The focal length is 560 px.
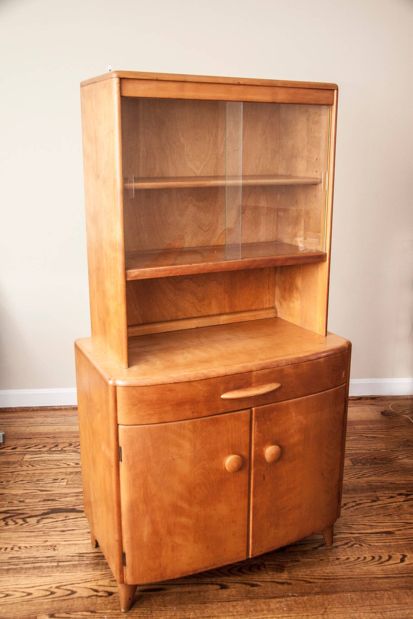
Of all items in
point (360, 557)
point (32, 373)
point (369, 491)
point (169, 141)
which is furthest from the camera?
point (32, 373)

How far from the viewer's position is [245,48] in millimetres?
2988

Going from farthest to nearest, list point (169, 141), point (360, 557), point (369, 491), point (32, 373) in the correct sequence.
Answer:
point (32, 373), point (369, 491), point (360, 557), point (169, 141)

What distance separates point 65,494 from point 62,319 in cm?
107

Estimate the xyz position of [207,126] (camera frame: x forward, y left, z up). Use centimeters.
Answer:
(179, 0, 59)

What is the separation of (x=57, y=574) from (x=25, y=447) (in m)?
0.97

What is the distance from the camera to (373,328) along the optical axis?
346cm

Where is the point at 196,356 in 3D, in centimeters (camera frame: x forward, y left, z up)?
(189, 4, -16)

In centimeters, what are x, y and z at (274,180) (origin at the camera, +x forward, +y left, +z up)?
(194, -24, 45)

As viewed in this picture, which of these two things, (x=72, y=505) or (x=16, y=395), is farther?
(x=16, y=395)

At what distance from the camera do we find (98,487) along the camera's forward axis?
193 centimetres

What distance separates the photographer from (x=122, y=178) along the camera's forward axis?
1653 mm

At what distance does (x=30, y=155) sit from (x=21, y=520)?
184 cm

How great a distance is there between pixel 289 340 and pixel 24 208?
5.80 ft

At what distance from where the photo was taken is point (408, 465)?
2760 millimetres

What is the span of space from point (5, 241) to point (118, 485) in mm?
1844

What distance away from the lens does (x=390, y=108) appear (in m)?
3.16

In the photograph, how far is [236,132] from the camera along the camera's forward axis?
1.83 metres

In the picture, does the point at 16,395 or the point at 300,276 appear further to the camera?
the point at 16,395

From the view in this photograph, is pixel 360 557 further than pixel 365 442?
No

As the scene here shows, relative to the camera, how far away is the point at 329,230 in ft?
6.68

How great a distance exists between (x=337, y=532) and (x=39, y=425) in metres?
1.71

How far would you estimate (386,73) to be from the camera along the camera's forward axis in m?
3.11
